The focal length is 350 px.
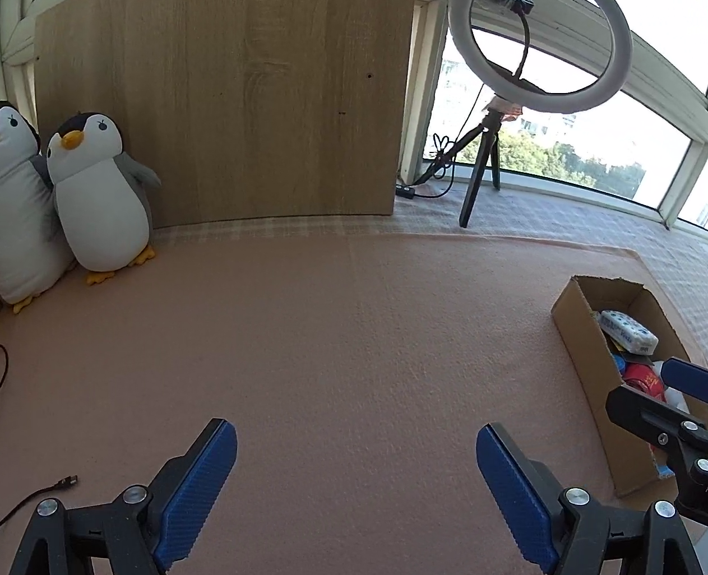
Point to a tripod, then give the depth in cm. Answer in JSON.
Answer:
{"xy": [487, 143], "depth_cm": 52.2}

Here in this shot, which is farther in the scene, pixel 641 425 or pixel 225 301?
pixel 225 301

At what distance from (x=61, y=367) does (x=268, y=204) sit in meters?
0.380

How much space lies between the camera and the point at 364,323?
0.389 metres

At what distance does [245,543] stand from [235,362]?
0.597ft

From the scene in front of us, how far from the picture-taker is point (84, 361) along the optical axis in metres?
0.311

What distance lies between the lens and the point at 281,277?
432 millimetres

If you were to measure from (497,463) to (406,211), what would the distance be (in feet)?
1.723

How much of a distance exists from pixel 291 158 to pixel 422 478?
445mm

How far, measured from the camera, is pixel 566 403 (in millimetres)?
327

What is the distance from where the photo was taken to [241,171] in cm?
47.9

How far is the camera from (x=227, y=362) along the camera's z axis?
0.335m

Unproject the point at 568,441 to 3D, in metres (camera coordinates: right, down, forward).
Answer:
(0.233, 0.159, 0.293)

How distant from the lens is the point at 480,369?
0.355 metres

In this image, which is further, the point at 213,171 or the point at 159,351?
the point at 213,171

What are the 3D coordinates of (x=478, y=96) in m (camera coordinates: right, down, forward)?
(0.225, -0.358, 0.539)

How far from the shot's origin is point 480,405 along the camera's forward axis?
32.3 centimetres

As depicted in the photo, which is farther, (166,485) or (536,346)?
(536,346)

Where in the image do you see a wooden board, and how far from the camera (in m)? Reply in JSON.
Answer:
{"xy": [226, 86], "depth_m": 0.401}
